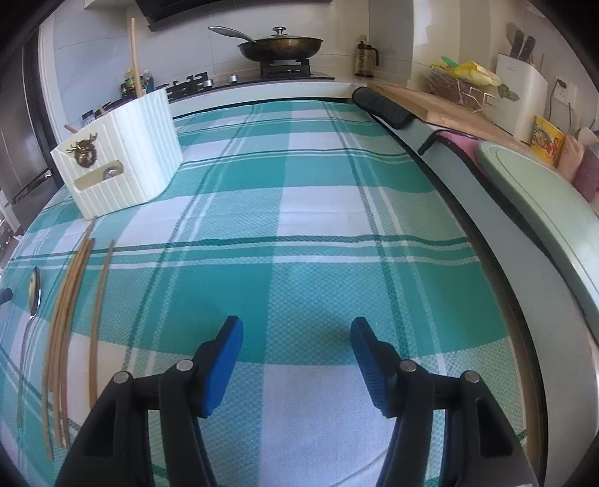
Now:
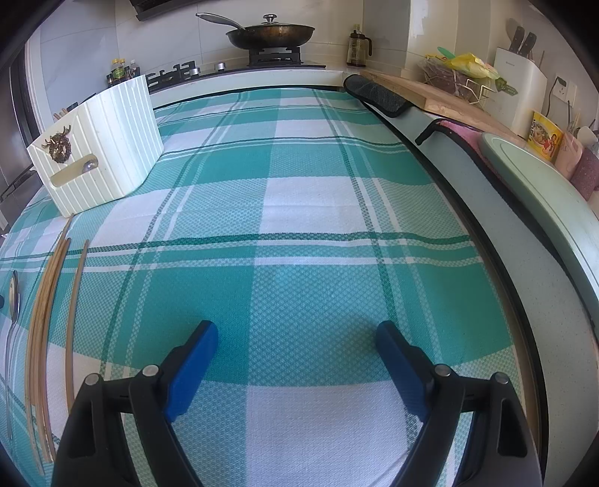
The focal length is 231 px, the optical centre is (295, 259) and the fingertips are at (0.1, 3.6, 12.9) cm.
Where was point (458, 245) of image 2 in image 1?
[456, 246]
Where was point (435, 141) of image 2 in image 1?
[435, 150]
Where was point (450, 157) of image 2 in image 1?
[450, 166]
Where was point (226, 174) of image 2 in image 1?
[245, 183]
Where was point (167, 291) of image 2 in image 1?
[194, 285]
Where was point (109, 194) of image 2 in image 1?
[132, 199]
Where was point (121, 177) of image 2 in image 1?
[145, 183]
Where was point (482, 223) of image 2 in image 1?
[479, 226]
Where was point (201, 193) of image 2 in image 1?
[223, 200]
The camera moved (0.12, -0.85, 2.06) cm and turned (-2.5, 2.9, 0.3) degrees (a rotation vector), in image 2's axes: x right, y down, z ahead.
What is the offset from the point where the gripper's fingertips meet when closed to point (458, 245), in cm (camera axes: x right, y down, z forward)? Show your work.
In image 1: (456, 246)
Lens distortion: significant, but it mostly cancels in the depth
Corrected for the turn = (456, 246) rotated by (2.5, -2.9, -0.3) degrees = (440, 236)
Disparity in x = 440 - 458 = -18 px
Pixels from centre = 440 - 295 = 145 px
Depth = (focal length * move right - pixels from centre * move ahead) / disparity = (231 * 0.12 - 145 * 2.06) / (-18) = (27.72 - 298.7) / (-18) = -270.98 / (-18) = 15.1 cm
Right of the camera: about 13.1 cm
Down from the camera: about -1.1 cm
From the fingertips = (right, down, depth) - fingertips = (13.1, -1.1, 15.1) - (0.1, 3.6, 12.9) = (13.0, -4.7, 2.2) cm
If I closed now, would that point be between the fingertips? no
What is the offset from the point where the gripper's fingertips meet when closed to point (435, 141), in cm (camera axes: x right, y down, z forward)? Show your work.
In image 1: (435, 150)
Lens distortion: significant, but it mostly cancels in the depth
Corrected for the turn = (435, 150) rotated by (2.5, -2.9, -0.3) degrees = (422, 140)
Disparity in x = 422 - 435 = -13 px
Pixels from centre = 422 - 295 = 127 px
Depth = (focal length * move right - pixels from centre * move ahead) / disparity = (231 * 0.12 - 127 * 2.06) / (-13) = (27.72 - 261.62) / (-13) = -233.9 / (-13) = 18.0 cm
Right of the camera: about 14.2 cm
Down from the camera: about -12.0 cm
From the fingertips = (right, down, depth) - fingertips = (14.2, -12.0, 18.0) - (0.1, 3.6, 12.9) = (14.1, -15.6, 5.1) cm
If I closed now, would that point be between the fingertips? no
